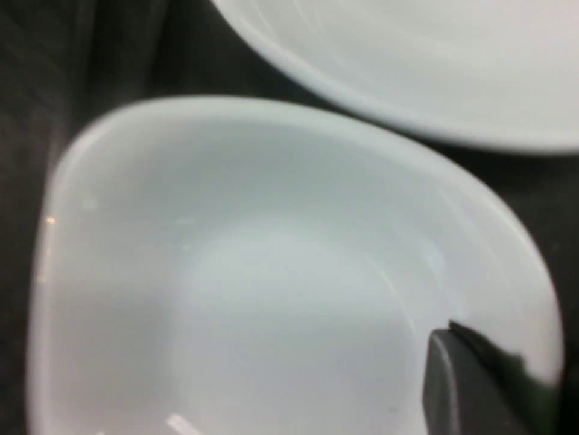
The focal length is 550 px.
What's the distance to the dish located at x=254, y=290 from the camera position?
(A) 38.0 cm
(B) 61.7 cm
(C) 14.4 cm
(D) 23.4 cm

(C)

From this vantage point, how far off is the surface at x=301, y=324?
(A) 14.3 cm
(B) 7.7 cm
(C) 4.1 cm

(A)

For the surface at x=149, y=382 and the surface at x=415, y=157, which is farther from the camera?
(A) the surface at x=415, y=157
(B) the surface at x=149, y=382

(B)

Given 6.7 cm, is the surface at x=186, y=194 nearer the camera than that?
(A) Yes
(B) No

(B)

What's the z-distance of the surface at x=25, y=53 from the camera?
(A) 16.9 cm
(B) 36.9 cm

(A)

Estimate depth: the surface at x=360, y=400.
(A) 39.3 cm
(B) 14.2 cm
(C) 65.6 cm
(D) 23.6 cm

(B)

how far away is the surface at x=318, y=343 from the camera in this shot
(A) 3.5 cm
(B) 7.1 cm
(C) 14.3 cm

(C)

